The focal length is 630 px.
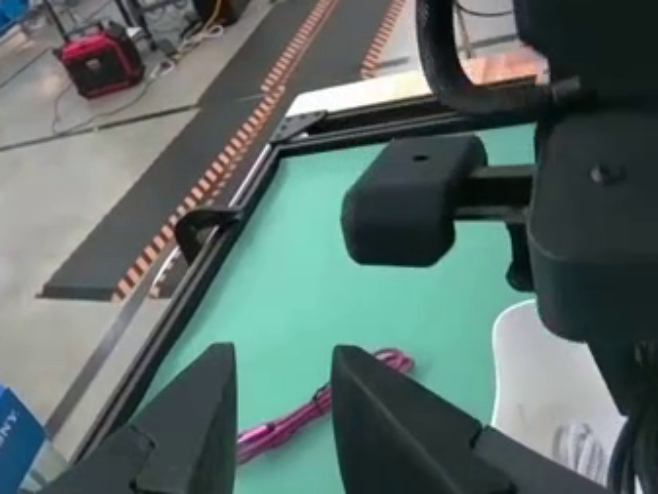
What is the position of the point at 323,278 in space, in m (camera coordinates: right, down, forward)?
(-0.008, 0.028, 0.568)

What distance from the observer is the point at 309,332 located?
0.521 meters

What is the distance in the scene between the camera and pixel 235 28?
153.56 inches

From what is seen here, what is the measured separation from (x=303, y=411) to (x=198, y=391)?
0.374 meters

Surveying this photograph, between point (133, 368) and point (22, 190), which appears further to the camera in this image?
point (22, 190)

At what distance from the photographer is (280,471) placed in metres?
0.426

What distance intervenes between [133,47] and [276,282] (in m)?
3.502

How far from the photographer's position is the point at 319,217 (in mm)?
643

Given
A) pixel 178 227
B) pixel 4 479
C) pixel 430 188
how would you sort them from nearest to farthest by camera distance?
pixel 430 188
pixel 4 479
pixel 178 227

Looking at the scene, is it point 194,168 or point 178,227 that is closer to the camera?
point 178,227

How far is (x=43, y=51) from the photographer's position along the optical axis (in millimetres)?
4958

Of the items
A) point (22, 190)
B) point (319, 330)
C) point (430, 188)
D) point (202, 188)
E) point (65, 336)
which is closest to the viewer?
point (430, 188)

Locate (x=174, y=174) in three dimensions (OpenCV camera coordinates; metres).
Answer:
(-0.666, -0.309, 2.648)

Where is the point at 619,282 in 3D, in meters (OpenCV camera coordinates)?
(0.056, 0.007, 0.135)

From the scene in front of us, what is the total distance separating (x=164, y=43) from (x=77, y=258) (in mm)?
2004

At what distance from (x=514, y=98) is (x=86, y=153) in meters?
3.330

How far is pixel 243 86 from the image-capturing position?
3.125 m

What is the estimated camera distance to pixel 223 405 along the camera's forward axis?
8.0 cm

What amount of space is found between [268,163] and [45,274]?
6.427 feet

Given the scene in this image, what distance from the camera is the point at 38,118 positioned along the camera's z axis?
3974mm

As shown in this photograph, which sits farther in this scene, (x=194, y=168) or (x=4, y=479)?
(x=194, y=168)

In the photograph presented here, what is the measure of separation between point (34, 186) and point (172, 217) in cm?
121.9

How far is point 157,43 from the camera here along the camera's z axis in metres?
3.878
